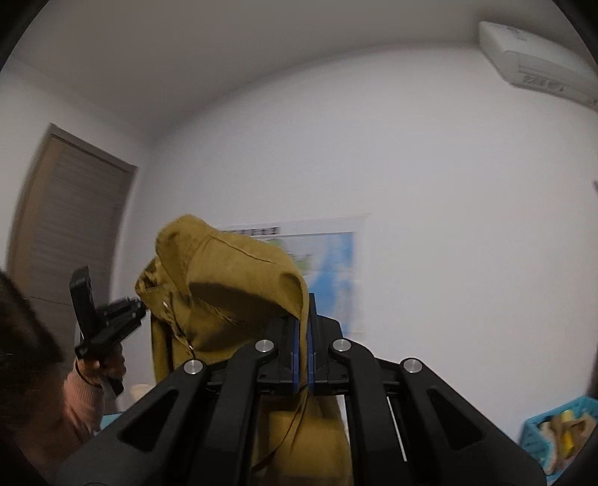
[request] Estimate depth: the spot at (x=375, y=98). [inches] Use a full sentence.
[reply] The spot at (x=375, y=98) sits 28.5 in from the camera.
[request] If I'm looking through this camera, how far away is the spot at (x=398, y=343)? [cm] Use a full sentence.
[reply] The camera sees the spot at (x=398, y=343) at a depth of 54.7 cm.
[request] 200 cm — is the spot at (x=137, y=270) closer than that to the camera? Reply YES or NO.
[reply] YES.
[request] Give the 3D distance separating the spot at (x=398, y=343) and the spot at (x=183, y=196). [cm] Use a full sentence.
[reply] The distance from the spot at (x=398, y=343) to the spot at (x=183, y=196) is 118.3 cm.
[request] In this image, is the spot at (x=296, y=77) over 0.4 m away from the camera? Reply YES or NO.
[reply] YES.
